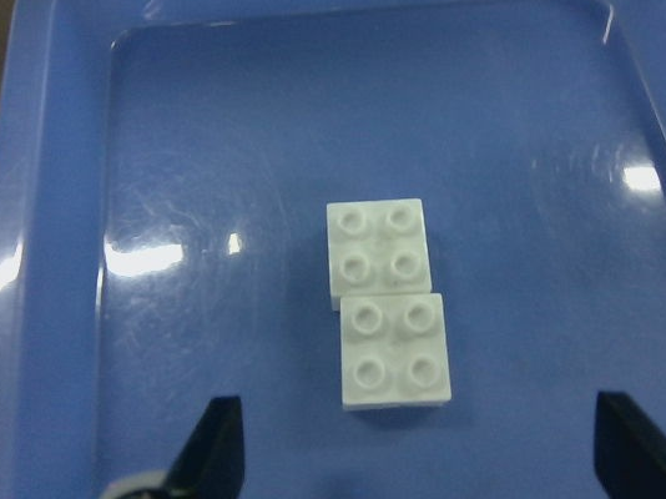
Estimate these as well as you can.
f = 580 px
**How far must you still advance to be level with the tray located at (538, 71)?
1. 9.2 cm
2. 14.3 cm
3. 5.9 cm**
1

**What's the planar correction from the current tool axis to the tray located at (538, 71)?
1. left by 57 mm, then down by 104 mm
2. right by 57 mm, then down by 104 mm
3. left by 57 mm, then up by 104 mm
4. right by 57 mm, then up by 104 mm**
4

